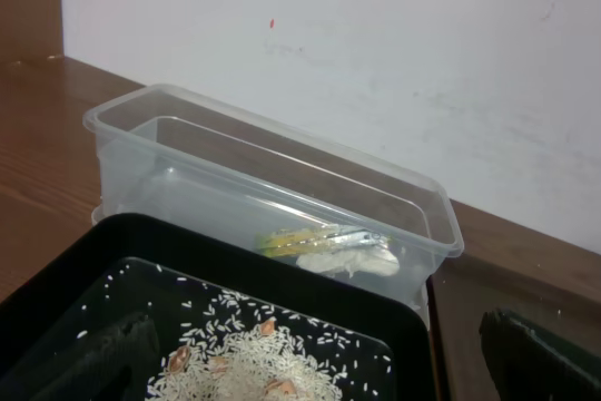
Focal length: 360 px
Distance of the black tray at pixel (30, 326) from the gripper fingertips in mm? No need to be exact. 212 mm.
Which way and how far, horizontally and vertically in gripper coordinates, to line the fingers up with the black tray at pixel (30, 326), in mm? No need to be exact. Left by 171 mm, then down by 90 mm.
